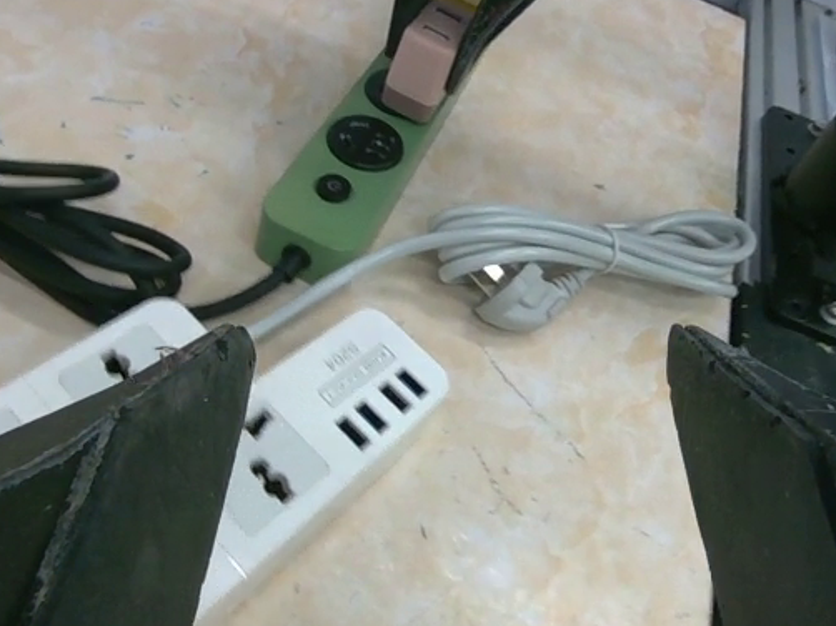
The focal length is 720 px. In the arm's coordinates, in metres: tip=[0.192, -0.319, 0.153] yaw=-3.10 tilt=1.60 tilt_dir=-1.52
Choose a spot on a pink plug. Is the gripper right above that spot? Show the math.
Pink plug: pixel (418, 69)
Going straight down, the gripper lands at: (371, 567)
Gap right in the picture: about -0.003 m
Gap up in the picture: about 0.201 m
Picture right, in the arm's axes = (cos(yaw), sin(yaw)) = (cos(-3.10), sin(-3.10)) = (-0.999, -0.042)
Picture up, in the arm's axes = (-sin(yaw), cos(yaw)) = (0.042, -0.999)
Move = gap right * picture right + gap up * picture up = -0.003 * (-0.999, -0.042) + 0.201 * (0.042, -0.999) = (0.011, -0.201) m
New position = tip + move = (0.192, -0.319) + (0.011, -0.201) = (0.203, -0.520) m
Distance to move = sqrt(0.011^2 + (-0.201)^2) = 0.201 m
Lined up (within 0.02 m)? 0.201 >= 0.02, so no
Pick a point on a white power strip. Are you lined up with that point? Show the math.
White power strip: pixel (297, 418)
Going straight down, the gripper lands at: (371, 567)
Gap right in the picture: about -0.033 m
Gap up in the picture: about 0.035 m
Picture right, in the arm's axes = (cos(yaw), sin(yaw)) = (cos(-3.10), sin(-3.10)) = (-0.999, -0.042)
Picture up, in the arm's axes = (-sin(yaw), cos(yaw)) = (0.042, -0.999)
Move = gap right * picture right + gap up * picture up = -0.033 * (-0.999, -0.042) + 0.035 * (0.042, -0.999) = (0.034, -0.034) m
New position = tip + move = (0.192, -0.319) + (0.034, -0.034) = (0.226, -0.353) m
Distance to move = sqrt(0.034^2 + (-0.034)^2) = 0.048 m
Lined up (within 0.02 m)? 0.048 >= 0.02, so no
